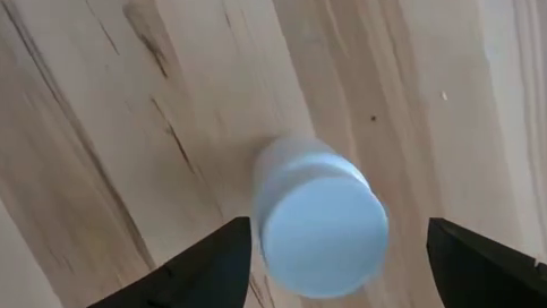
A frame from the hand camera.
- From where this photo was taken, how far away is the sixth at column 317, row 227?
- 9.5cm.
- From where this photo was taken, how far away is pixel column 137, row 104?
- 15.6cm.
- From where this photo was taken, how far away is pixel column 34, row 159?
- 15.7cm.
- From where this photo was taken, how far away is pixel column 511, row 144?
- 16.8cm.
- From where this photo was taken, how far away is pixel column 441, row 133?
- 16.5cm.
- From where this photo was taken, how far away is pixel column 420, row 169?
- 16.7cm.
